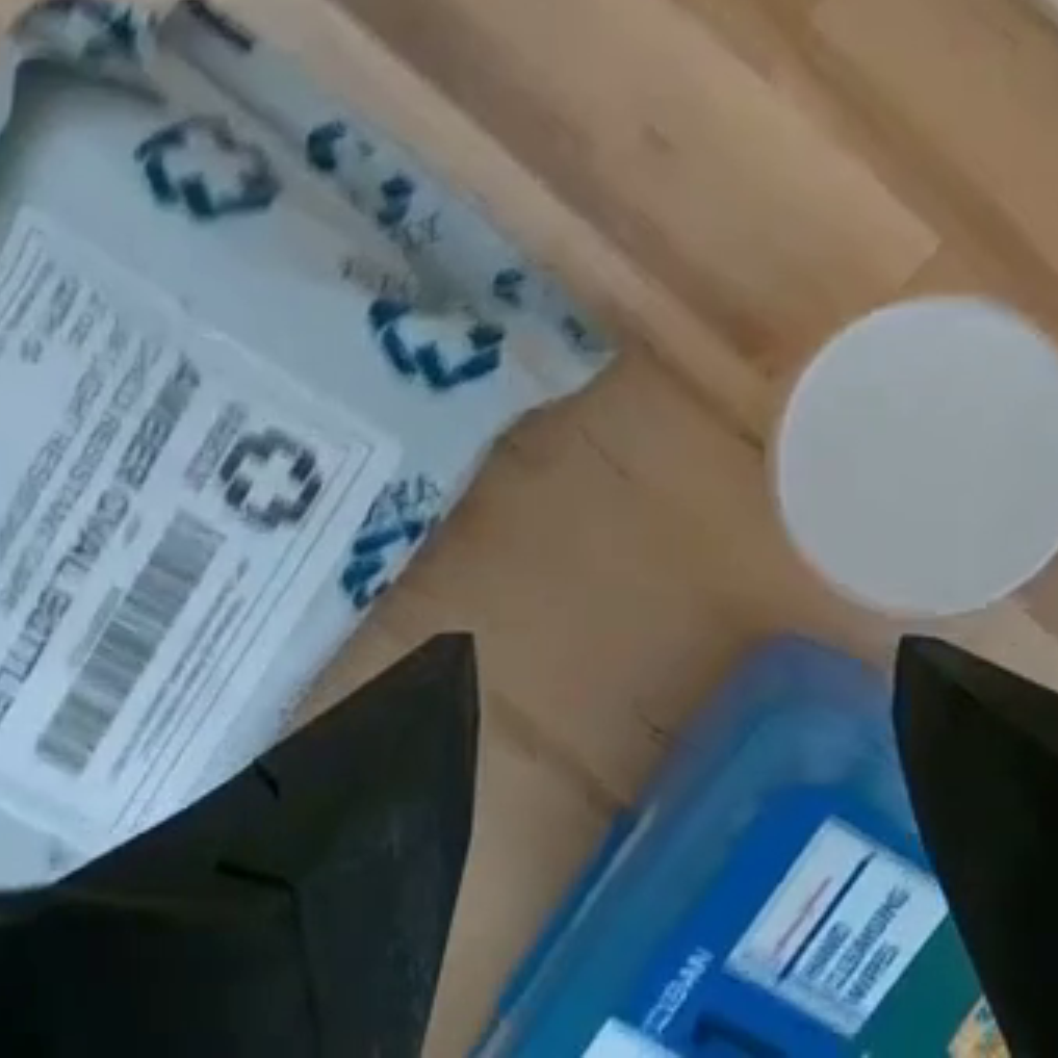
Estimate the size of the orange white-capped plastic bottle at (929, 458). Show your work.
Actual size ≈ 4.6 cm
Opposite edges: (816, 572), (1050, 338)
Size in pixels = √((1050 - 816)² + (572 - 338)²) = 331 px
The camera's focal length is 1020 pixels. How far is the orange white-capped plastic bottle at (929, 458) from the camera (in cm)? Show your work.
Distance from the camera = focal length · actual size / size in pixels = 1020 · 4.6 / 331 = 14.2 cm
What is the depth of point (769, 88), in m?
0.200
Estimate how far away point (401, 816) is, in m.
0.077
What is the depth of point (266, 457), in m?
0.177
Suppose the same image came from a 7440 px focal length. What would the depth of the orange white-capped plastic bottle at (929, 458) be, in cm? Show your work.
Distance from the camera = focal length · actual size / size in pixels = 7440 · 4.6 / 331 = 103.4 cm
